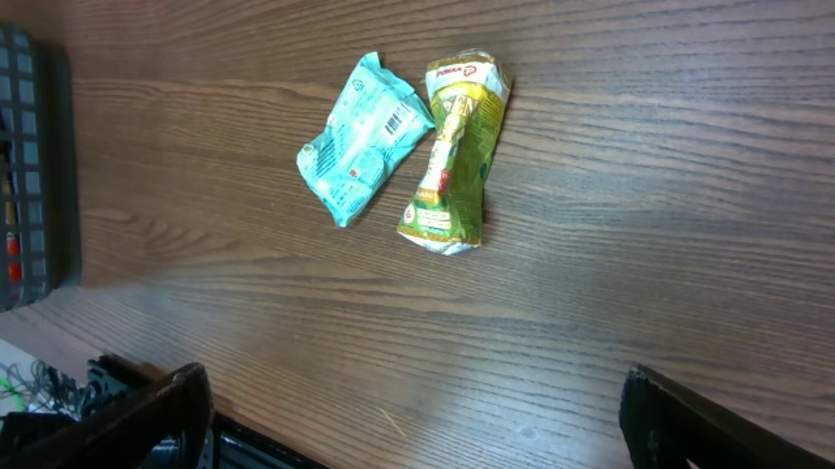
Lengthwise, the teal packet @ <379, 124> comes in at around 11.4cm.
